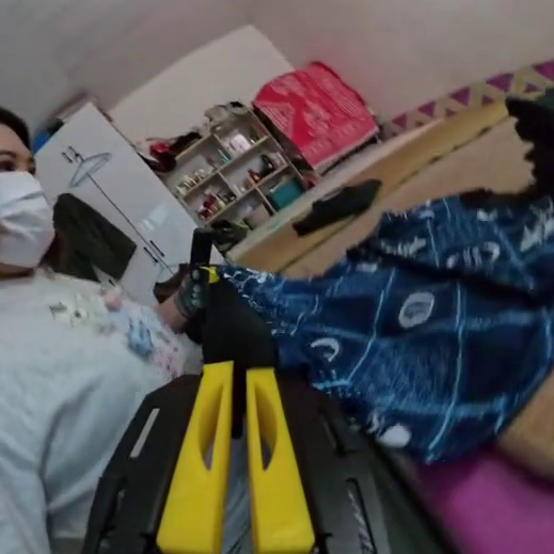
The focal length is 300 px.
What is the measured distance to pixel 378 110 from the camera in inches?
108.46

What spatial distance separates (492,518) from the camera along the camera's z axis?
0.153 metres

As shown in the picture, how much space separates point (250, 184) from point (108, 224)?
143.1cm

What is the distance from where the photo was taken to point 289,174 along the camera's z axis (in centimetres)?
319.7

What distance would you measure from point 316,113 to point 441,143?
6.175 ft

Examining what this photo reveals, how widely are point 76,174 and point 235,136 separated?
161.6 cm

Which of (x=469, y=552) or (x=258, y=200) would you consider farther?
(x=258, y=200)

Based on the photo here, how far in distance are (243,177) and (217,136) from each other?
1.676ft

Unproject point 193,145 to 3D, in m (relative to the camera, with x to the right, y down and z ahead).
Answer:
(-0.791, -1.367, 2.952)

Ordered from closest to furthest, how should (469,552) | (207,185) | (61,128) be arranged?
(469,552) < (61,128) < (207,185)

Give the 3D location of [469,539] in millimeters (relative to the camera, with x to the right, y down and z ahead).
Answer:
(162, 185, 148)

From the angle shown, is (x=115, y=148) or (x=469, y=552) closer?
(x=469, y=552)

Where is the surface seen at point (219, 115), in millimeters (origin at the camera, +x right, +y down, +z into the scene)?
(-532, -1682, 2953)

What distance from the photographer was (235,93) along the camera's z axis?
10.445 ft

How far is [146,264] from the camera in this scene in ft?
8.404

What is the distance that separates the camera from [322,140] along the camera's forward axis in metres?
2.861

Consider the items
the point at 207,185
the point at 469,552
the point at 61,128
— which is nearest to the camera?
the point at 469,552

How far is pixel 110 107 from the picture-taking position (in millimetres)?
2917

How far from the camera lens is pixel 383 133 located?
9.499ft

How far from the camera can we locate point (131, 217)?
97.58 inches

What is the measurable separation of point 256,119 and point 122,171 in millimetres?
1455

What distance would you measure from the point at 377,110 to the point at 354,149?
0.474m
